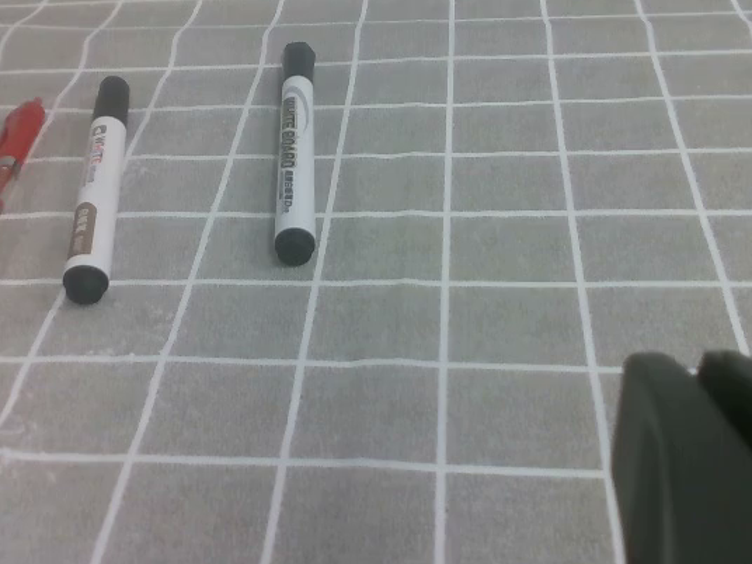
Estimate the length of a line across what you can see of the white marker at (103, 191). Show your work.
Real size ≈ 1.4 cm
Opposite edges: (80, 188), (117, 193)
Apparent size = √((117 − 80)² + (193 − 188)²) = 37 px
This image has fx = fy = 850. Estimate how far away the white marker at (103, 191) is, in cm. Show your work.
Depth = focal length × real size ÷ apparent size = 850 × 1.4 ÷ 37 = 32.2 cm
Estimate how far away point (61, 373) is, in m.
0.29
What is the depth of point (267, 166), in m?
0.36
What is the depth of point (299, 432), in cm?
26.3
